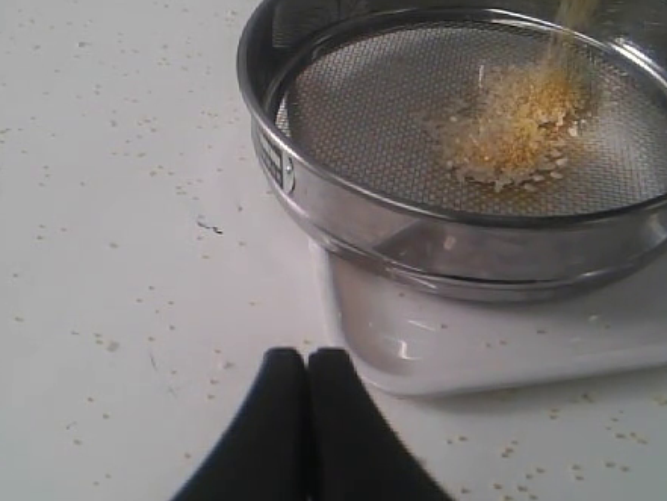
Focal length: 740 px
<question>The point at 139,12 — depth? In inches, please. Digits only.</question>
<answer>17.7</answer>
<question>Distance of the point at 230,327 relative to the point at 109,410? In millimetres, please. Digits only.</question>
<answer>53</answer>
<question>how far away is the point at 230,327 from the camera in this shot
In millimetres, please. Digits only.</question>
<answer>288</answer>
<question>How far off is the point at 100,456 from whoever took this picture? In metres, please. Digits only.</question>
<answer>0.254</answer>
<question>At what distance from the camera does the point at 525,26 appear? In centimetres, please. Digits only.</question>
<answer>39.2</answer>
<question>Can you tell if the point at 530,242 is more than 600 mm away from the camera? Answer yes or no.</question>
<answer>no</answer>
